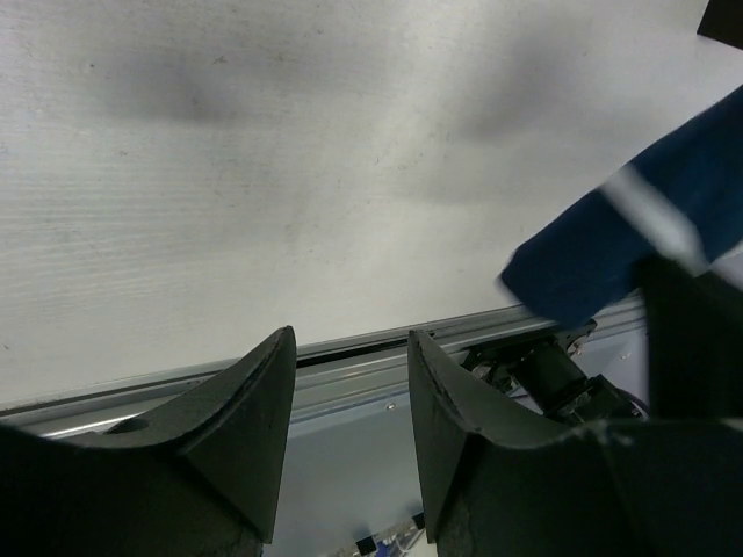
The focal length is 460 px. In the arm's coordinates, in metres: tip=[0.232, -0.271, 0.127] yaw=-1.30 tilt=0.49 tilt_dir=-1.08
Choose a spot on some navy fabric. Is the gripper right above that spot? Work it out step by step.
Navy fabric: at (574, 269)
Going straight down, the gripper lands at: (254, 171)
Error right in the image ≈ 0.089 m
Error up in the image ≈ -0.002 m
Image right, in the arm's axes = (cos(yaw), sin(yaw)) = (cos(-1.30), sin(-1.30)) = (0.267, -0.964)
Image up, in the arm's axes = (-sin(yaw), cos(yaw)) = (0.964, 0.267)
Move = error right × image right + error up × image up = 0.089 × (0.267, -0.964) + (-0.002) × (0.964, 0.267) = (0.022, -0.086) m
New position = tip + move = (0.232, -0.271) + (0.022, -0.086) = (0.254, -0.357) m
Length of the move = √(0.022² + (-0.086)²) = 0.089 m
Lined up (within 0.02 m)? 0.089 ≥ 0.02, so no
